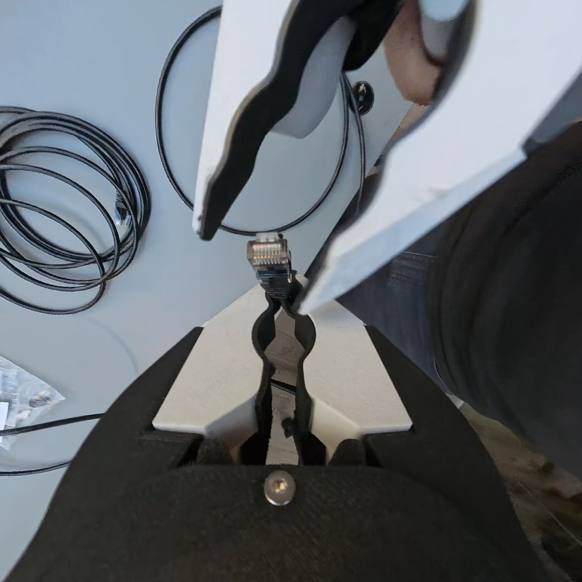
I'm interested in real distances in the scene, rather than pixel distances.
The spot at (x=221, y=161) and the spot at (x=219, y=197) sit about 0.01 meters from each other.
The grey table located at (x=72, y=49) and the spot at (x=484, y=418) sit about 2.48 meters from each other.
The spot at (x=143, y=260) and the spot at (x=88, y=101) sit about 0.17 meters from each other.
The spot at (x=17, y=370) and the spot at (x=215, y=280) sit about 0.29 meters from each other.
